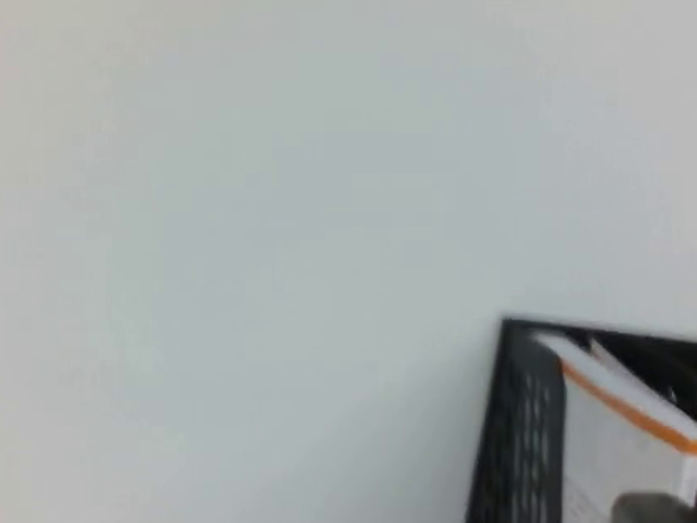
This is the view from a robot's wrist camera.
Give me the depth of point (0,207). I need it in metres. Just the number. 0.525
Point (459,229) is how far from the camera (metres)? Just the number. 0.591
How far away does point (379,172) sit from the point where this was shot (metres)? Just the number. 0.574
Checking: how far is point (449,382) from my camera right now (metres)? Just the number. 0.608
